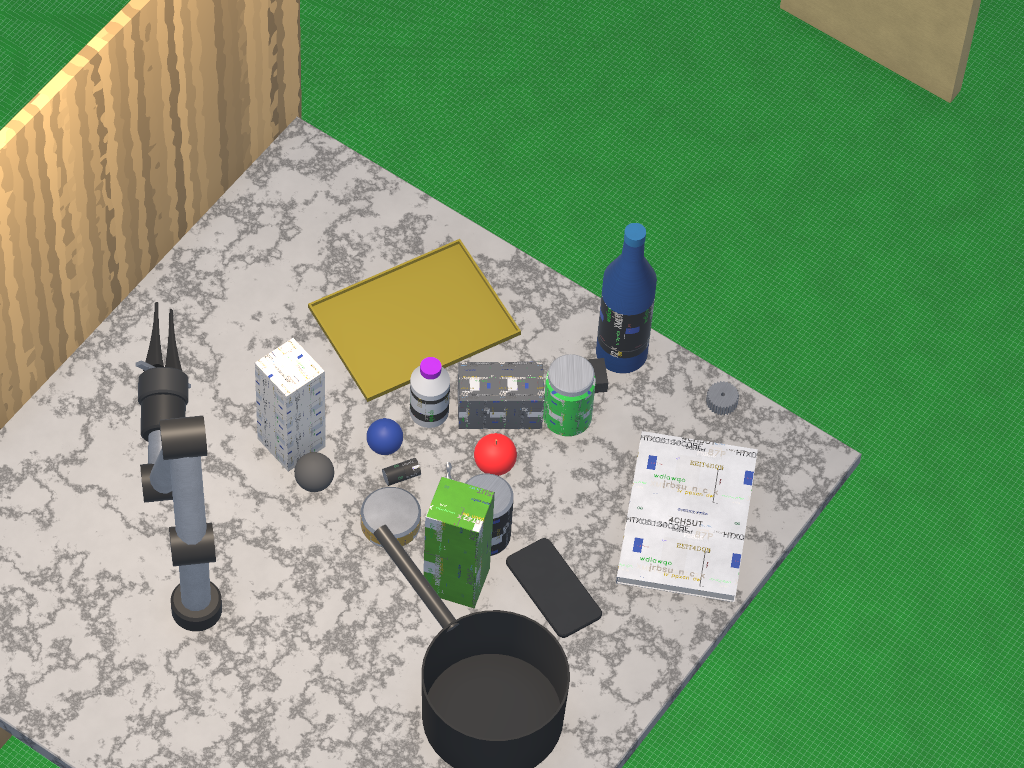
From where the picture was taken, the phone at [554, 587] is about 5.16 m away.
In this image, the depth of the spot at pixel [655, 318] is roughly 6.42 m.
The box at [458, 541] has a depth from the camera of 5.01 m.
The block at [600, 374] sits 5.34 m from the camera.
